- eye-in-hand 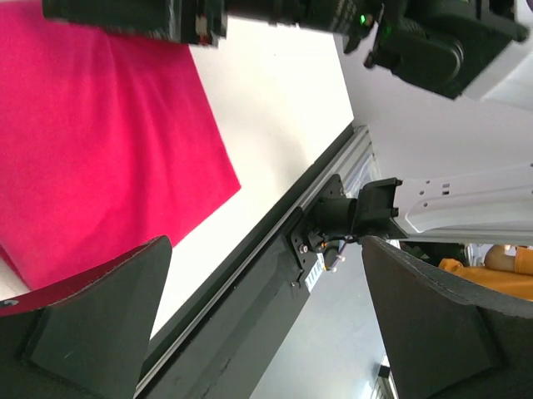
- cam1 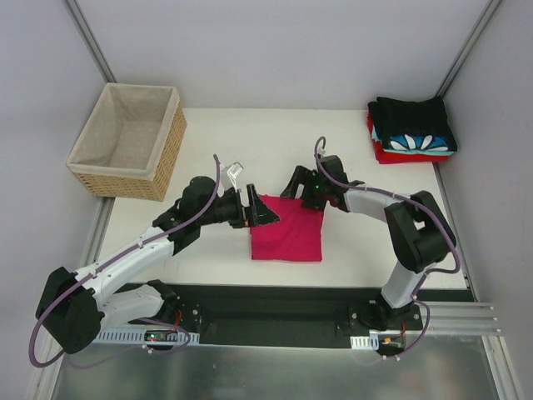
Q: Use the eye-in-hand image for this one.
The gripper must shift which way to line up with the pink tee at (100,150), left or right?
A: left
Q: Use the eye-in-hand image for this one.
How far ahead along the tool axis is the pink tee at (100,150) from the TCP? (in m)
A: roughly 0.117 metres
